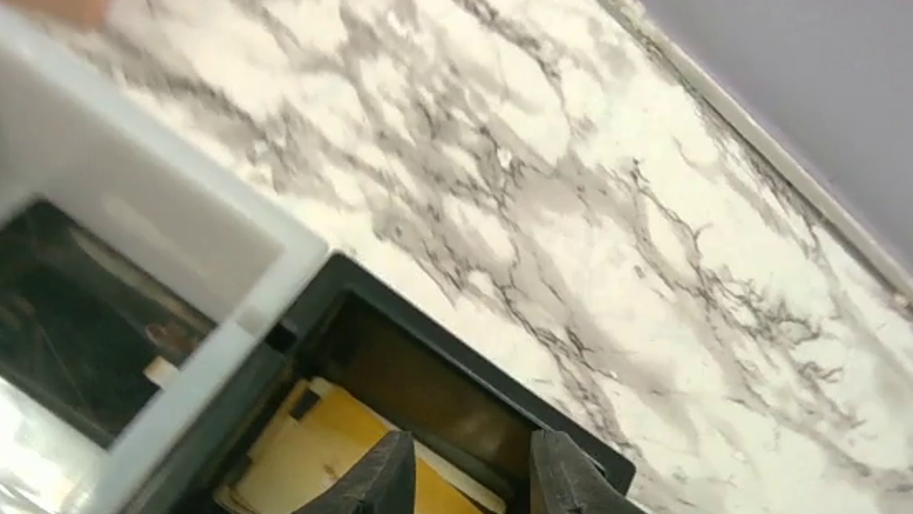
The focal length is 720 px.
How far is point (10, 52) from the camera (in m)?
0.197
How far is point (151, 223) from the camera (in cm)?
23.4
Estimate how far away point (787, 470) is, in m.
0.372
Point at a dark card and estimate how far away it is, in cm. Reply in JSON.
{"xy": [45, 302], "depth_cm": 24.2}
